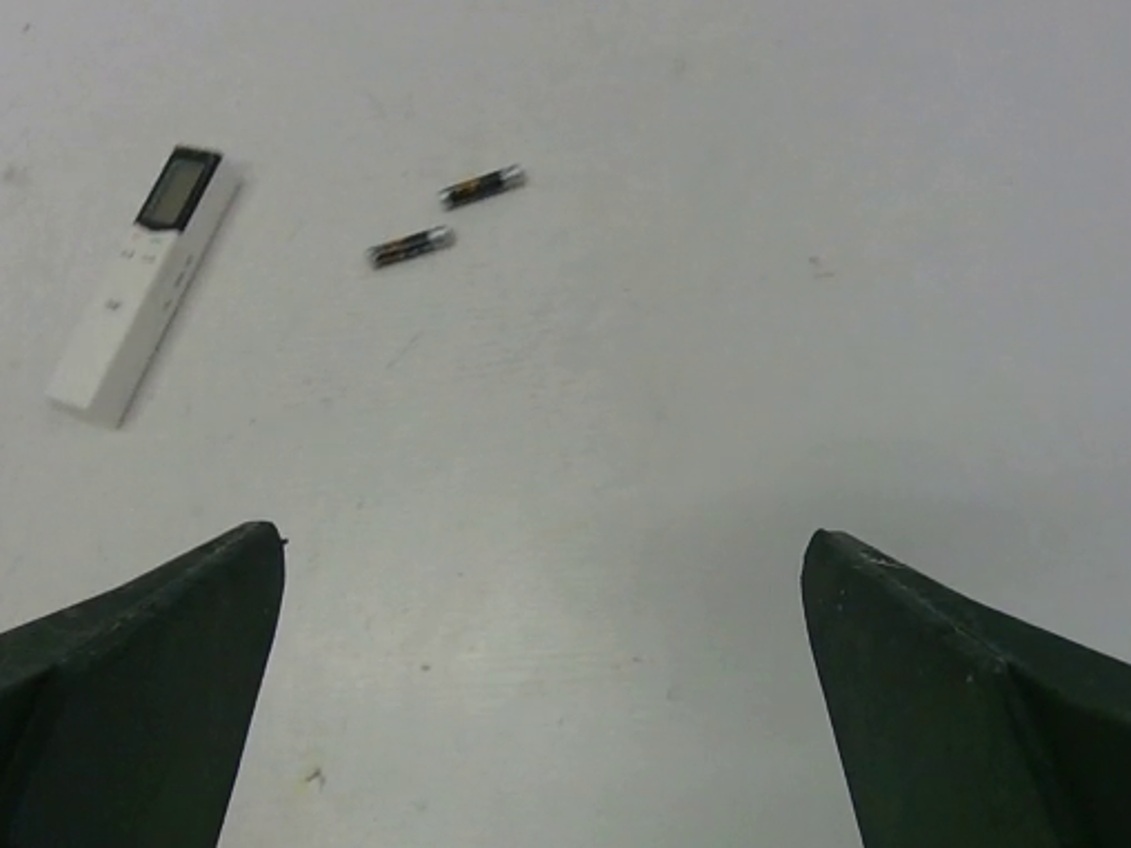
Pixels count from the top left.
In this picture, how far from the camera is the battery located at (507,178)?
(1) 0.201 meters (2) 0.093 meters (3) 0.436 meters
(3) 0.436 meters

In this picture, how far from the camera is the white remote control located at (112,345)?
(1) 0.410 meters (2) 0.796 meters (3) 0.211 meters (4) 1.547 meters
(1) 0.410 meters

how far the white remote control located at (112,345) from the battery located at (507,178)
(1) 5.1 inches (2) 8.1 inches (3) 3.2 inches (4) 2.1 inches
(2) 8.1 inches

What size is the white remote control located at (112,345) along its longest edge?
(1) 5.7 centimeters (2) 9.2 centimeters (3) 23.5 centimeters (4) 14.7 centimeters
(4) 14.7 centimeters

